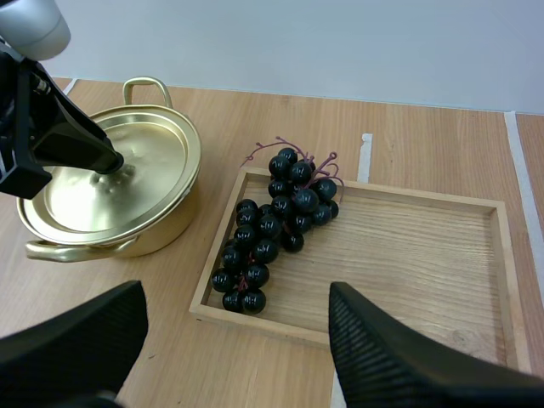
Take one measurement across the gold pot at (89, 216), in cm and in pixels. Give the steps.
Real span ≈ 17.1 cm
Edge pixels: (50, 260), (190, 120)
Span in the image = √((190 - 50)² + (260 - 120)²) = 198 px
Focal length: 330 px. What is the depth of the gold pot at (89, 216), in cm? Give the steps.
Depth = focal length · real span / span in the image = 330 · 17.1 / 198 = 28.5 cm
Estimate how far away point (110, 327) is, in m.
0.092
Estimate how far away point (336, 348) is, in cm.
10.5
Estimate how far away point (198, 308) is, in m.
0.277
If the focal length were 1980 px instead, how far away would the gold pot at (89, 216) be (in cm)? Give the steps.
Depth = focal length · real span / span in the image = 1980 · 17.1 / 198 = 171.0 cm
